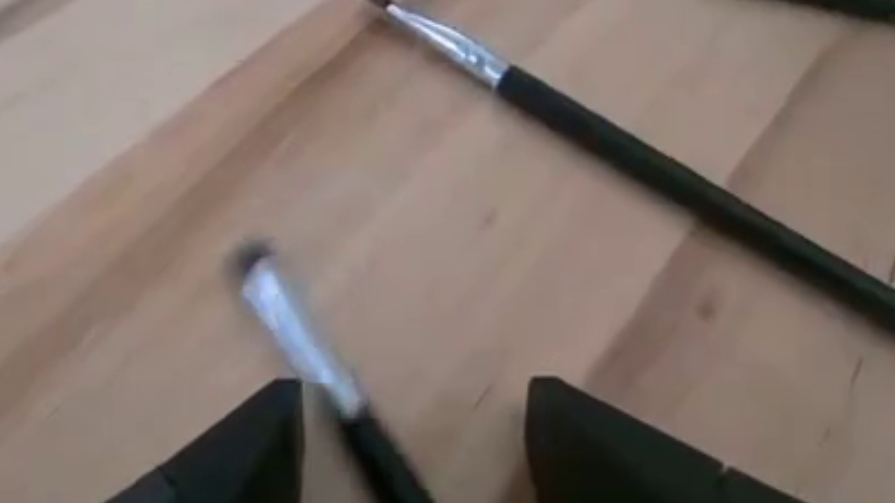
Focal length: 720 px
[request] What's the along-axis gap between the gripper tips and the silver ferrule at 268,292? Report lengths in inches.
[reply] 0.7
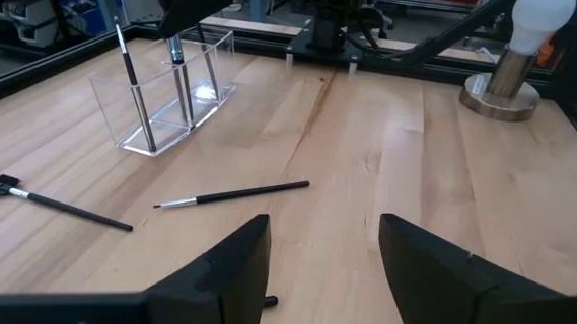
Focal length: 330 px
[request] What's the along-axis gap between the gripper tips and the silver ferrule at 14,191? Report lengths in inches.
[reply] 6.5
